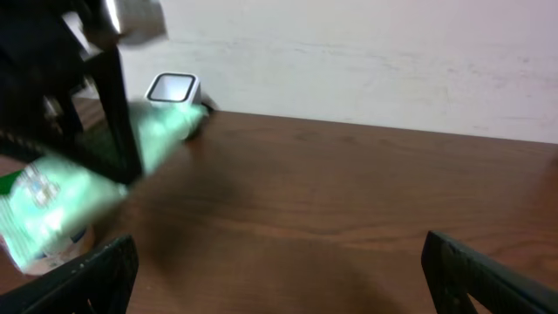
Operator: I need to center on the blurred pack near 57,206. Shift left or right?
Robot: Left.
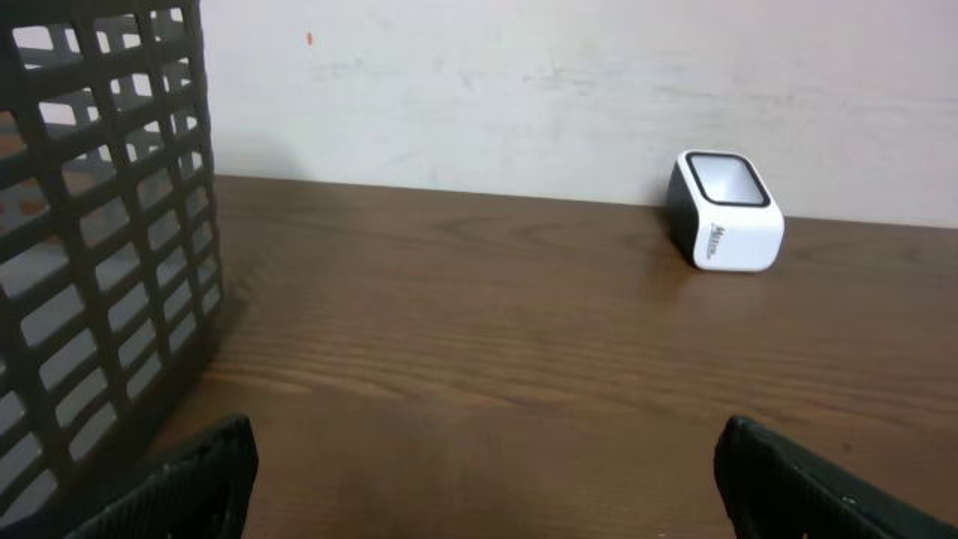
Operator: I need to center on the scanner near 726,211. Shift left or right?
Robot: Right.
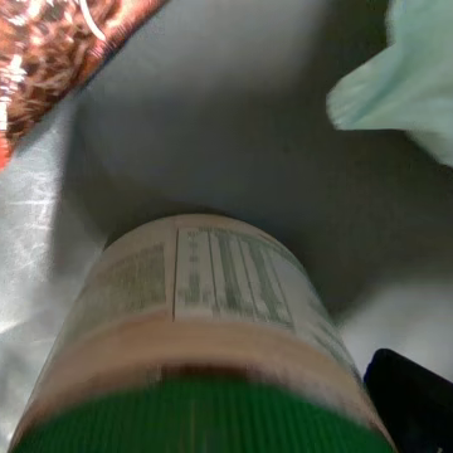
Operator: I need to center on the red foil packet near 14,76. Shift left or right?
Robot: Left.
